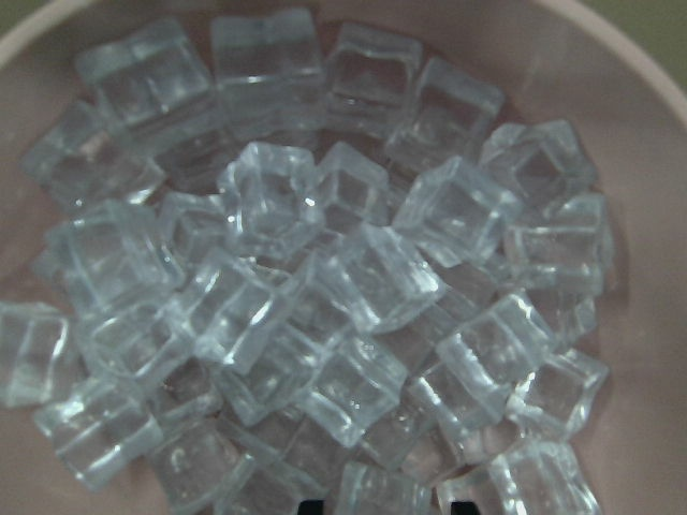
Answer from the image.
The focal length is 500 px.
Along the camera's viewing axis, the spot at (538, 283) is 140 millimetres out.
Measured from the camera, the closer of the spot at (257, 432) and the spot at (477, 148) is the spot at (477, 148).
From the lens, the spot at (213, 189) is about 130 millimetres away.
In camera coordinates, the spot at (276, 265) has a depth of 136 millimetres.
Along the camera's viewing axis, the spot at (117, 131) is 121 millimetres out.
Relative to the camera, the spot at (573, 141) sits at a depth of 117 millimetres.
